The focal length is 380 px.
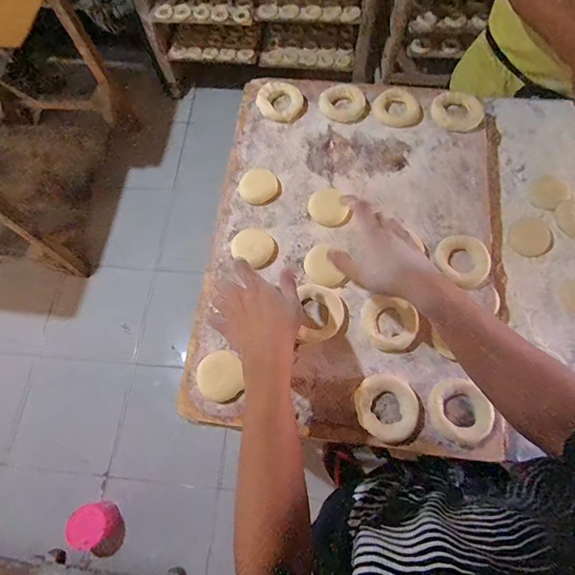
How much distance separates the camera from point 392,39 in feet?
5.189

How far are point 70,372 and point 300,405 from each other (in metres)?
1.478

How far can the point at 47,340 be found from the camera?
1592 millimetres

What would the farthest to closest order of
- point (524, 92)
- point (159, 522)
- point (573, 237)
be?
point (159, 522), point (524, 92), point (573, 237)

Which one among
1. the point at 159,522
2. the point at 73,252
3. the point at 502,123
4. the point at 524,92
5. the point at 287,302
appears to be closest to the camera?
the point at 287,302

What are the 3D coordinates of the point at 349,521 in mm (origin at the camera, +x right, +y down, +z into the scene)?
(87, 328, 534)

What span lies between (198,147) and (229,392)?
1.646m

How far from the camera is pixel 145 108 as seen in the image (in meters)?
1.877

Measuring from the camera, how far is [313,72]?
1.772m

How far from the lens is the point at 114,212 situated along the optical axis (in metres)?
1.832

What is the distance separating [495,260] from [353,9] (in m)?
1.411

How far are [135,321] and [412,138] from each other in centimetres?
136.1

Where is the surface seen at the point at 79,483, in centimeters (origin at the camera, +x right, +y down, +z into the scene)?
(-88.0, 83.1, 161.1)

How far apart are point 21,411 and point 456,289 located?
5.880 ft

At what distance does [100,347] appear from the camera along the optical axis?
1615mm

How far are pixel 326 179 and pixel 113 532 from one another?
141.5cm

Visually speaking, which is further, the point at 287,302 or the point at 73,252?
the point at 73,252

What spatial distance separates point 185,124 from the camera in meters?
1.919

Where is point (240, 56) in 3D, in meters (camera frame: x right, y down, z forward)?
(-0.211, -1.028, 1.695)

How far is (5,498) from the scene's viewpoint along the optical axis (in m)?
1.458

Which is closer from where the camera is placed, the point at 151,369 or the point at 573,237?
the point at 573,237

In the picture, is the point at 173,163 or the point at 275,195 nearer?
the point at 275,195

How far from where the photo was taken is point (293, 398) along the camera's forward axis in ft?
1.669
